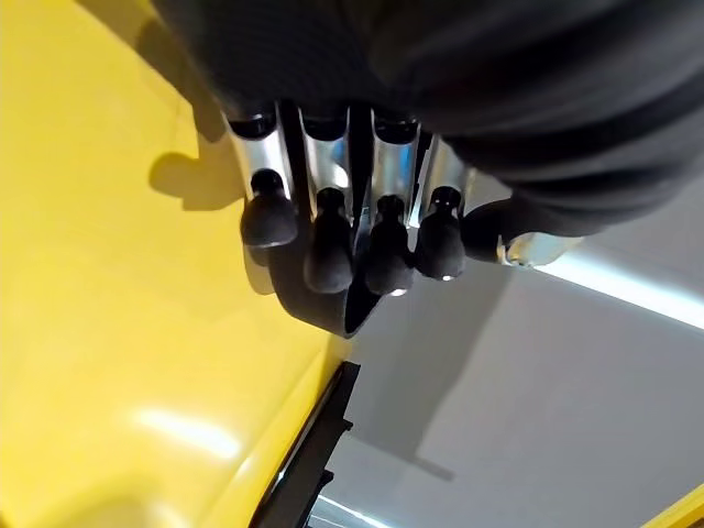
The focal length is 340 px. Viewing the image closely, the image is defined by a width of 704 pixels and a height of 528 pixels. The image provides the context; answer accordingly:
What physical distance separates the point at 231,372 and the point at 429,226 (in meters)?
0.147

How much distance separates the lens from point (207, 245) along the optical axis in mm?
136

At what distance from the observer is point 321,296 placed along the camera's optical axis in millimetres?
161

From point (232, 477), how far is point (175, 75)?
10.96 inches

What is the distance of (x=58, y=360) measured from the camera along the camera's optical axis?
0.320 ft

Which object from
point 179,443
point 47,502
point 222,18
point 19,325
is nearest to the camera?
point 222,18

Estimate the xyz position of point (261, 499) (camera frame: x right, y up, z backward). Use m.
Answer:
(-0.107, -0.239, -0.383)

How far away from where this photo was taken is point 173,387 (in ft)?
0.502

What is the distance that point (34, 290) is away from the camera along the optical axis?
84mm

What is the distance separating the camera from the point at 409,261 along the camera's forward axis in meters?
0.116

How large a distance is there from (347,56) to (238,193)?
3.51 inches

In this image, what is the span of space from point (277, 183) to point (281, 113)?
2.0cm

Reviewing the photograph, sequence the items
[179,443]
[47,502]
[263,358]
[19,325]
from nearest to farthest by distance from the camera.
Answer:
1. [19,325]
2. [47,502]
3. [179,443]
4. [263,358]

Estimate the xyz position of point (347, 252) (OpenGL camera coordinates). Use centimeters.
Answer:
(-0.4, 1.0, -11.0)

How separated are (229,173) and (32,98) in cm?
6.4

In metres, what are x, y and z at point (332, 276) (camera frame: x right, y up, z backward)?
(-0.008, 0.002, -0.108)

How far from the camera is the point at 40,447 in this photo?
0.103m

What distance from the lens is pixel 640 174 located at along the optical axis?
0.060 meters

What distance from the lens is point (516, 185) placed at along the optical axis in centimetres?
7.1

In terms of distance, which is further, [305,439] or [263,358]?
[305,439]

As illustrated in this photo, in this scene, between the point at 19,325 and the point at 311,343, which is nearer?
the point at 19,325

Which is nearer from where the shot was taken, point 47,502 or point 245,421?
point 47,502

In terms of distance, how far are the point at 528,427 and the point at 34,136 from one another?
0.862 metres
